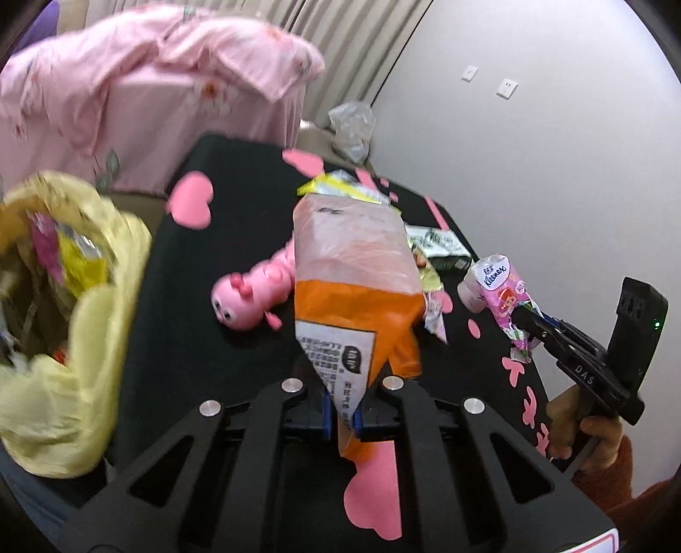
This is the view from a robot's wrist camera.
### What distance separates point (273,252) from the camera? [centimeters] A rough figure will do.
Depth: 24 cm.

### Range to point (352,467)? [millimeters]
140 mm, roughly.

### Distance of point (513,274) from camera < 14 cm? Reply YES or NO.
NO

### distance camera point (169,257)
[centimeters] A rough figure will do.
Roughly 18 cm.

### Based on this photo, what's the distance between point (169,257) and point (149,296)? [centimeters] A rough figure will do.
They're about 4 cm apart.

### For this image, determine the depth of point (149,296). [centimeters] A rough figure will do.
15 cm from the camera.

